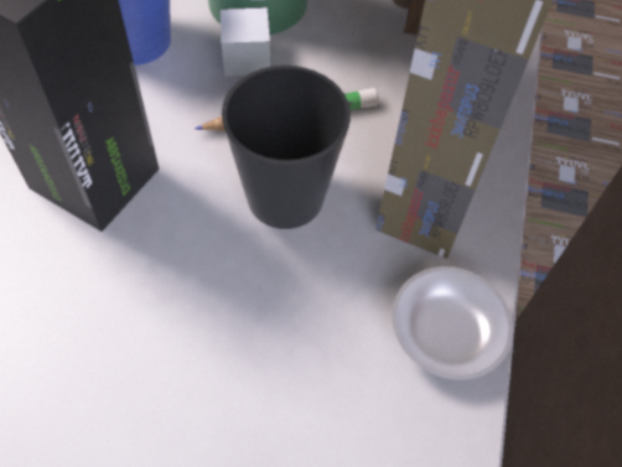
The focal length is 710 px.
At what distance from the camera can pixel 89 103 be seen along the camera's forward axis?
404 millimetres

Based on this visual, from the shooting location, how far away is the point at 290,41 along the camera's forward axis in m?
0.591

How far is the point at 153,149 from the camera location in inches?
19.49

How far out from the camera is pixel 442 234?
0.467 meters

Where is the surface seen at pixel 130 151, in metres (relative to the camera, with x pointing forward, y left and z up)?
(0.470, 0.121, 0.055)

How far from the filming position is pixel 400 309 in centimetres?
45.3

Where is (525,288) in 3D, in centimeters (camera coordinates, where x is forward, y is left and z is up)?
(146.0, -44.2, -11.1)

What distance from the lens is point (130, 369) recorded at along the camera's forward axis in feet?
1.450

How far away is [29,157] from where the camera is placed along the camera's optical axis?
1.493 feet

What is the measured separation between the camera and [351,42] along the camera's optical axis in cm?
59.3

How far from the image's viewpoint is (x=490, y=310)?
45.9 cm
